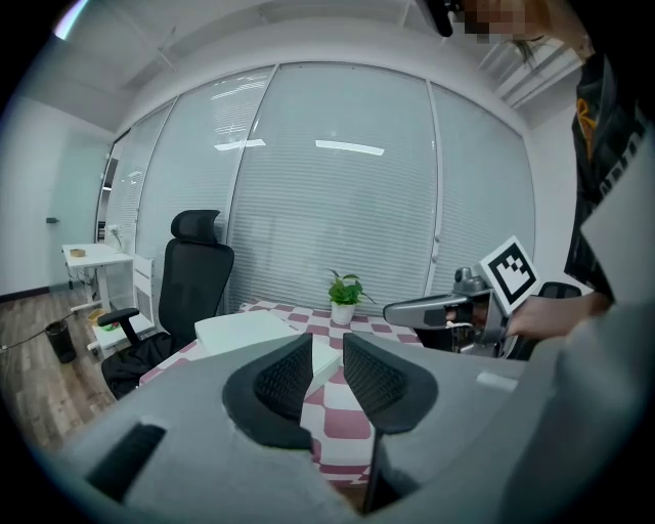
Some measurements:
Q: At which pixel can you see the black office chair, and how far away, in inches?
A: 195,276, 24.5 in
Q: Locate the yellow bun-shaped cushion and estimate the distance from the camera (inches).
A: Not in frame
